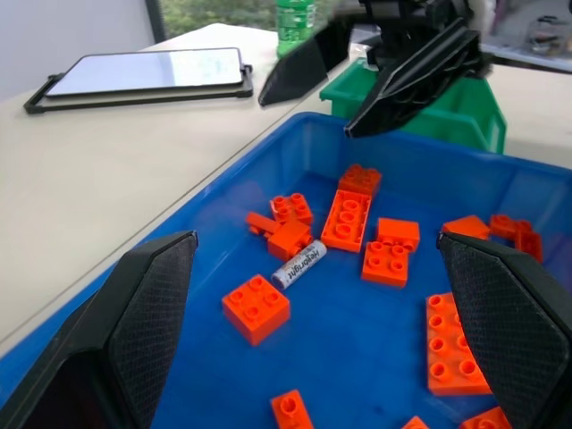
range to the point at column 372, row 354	21.0 cm
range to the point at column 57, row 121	46.3 cm
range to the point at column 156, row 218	31.2 cm
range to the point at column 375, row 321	22.7 cm
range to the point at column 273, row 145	29.4 cm
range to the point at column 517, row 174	26.8 cm
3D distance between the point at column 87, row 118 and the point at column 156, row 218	25.9 cm
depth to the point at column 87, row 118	47.0 cm
